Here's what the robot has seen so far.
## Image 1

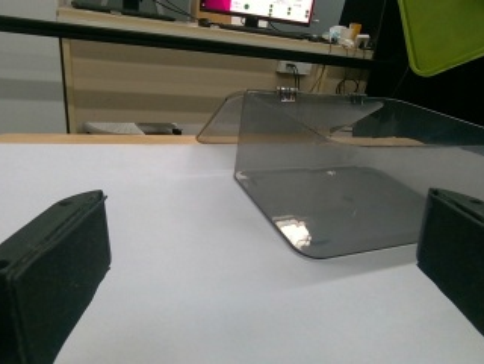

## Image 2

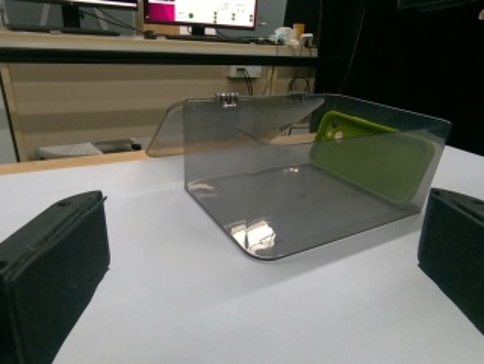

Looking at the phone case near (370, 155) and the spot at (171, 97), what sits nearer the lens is the phone case near (370, 155).
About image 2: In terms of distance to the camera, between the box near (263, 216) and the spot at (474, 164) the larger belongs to the spot at (474, 164).
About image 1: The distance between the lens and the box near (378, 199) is 10 in.
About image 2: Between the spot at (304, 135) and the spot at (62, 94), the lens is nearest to the spot at (304, 135).
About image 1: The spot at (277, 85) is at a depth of 63 in.
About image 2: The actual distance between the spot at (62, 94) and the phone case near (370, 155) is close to 52 in.
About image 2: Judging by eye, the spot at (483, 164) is 21 in from the camera.
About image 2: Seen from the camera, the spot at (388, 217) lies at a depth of 13 in.
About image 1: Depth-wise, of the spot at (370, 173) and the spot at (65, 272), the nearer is the spot at (65, 272).
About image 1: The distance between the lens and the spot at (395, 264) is 11 in.
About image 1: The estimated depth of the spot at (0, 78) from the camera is 45 in.
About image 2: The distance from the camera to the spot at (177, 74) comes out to 57 in.
